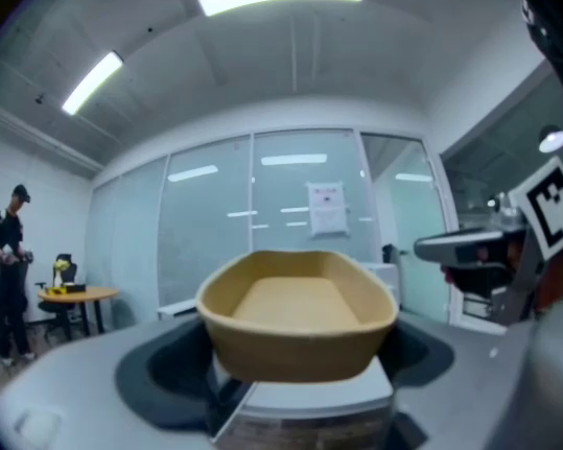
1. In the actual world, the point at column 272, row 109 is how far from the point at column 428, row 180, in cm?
Roughly 196.4 centimeters.
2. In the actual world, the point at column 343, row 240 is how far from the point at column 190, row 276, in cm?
Roughly 139.1 centimeters.
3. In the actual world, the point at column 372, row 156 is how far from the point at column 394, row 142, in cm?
Roughly 40.4 centimeters.
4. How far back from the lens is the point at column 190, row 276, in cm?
Roughly 130.7 centimeters.
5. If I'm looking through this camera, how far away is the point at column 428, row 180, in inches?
Roughly 52.8 inches.
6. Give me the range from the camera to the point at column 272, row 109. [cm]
Roughly 162.0 centimeters.
